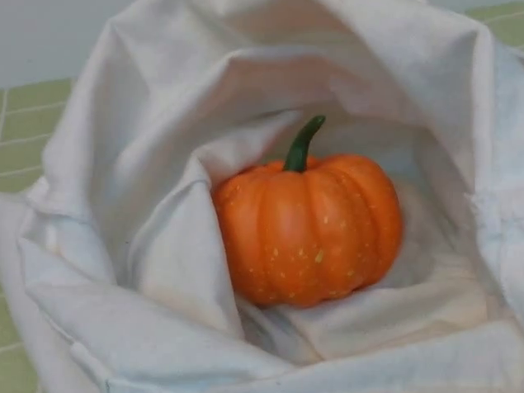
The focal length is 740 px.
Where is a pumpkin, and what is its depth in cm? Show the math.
Pixel: (308, 228)
Edge pixels: (264, 164), (351, 294)
Size in pixels = √((351 - 264)² + (294 - 164)²) = 156 px
True size ≈ 6.5 cm
Depth = focal length · true size / size in pixels = 740 · 6.5 / 156 = 30.8 cm
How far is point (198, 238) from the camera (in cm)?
26.9
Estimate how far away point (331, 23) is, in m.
0.265
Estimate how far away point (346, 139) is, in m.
0.332
